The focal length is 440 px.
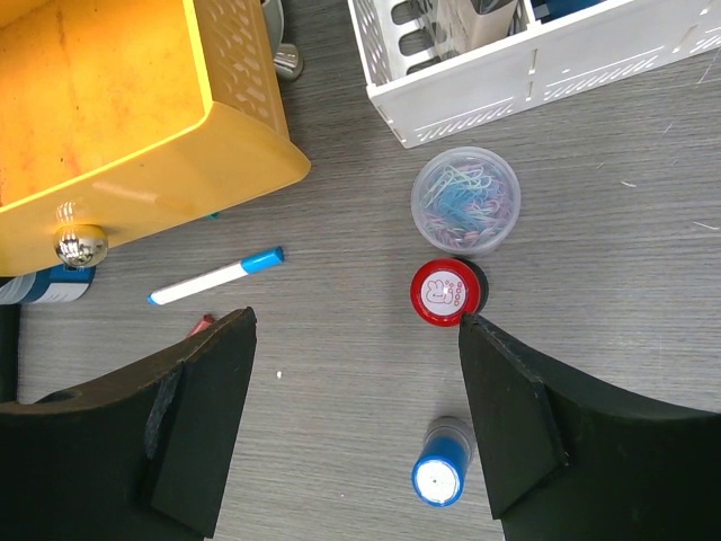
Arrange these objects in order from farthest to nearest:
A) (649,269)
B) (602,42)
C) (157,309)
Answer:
(157,309), (649,269), (602,42)

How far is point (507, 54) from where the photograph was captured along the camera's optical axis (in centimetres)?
21.0

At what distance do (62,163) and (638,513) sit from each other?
1.052ft

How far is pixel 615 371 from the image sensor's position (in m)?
0.264

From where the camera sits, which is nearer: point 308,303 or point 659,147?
point 659,147

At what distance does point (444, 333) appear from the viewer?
0.296m

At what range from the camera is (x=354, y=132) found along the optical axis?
319 mm

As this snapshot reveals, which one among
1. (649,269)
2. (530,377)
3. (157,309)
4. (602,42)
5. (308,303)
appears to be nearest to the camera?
(530,377)

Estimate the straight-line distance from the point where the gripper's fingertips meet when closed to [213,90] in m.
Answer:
0.095

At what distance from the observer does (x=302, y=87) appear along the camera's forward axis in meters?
0.332

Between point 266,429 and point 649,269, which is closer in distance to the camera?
point 649,269

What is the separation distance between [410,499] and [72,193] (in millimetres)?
269

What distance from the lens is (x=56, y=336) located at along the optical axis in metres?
0.399

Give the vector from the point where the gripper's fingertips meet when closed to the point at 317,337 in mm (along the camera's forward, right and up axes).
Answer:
(173, -30, -31)

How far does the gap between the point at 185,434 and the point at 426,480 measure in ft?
0.571

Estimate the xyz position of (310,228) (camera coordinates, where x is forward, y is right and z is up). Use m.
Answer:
(0.327, -0.038, 0.031)

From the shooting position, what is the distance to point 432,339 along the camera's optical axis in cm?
29.8

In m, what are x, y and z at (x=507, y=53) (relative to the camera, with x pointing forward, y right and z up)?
(0.209, 0.069, 0.103)

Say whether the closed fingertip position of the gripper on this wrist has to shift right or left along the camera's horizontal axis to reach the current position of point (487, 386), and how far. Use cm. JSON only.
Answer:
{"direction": "right", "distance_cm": 3.6}

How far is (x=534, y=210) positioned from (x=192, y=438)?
248mm

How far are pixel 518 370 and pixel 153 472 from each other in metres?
0.075

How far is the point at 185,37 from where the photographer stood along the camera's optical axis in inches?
9.59

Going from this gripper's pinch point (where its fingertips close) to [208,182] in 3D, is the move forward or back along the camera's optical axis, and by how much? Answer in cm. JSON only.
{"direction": "forward", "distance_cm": 4.4}

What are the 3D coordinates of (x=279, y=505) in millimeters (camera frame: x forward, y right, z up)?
(327, -61, -176)

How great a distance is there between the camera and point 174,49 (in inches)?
9.68

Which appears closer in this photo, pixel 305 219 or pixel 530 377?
pixel 530 377

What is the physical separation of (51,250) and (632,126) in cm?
34.4
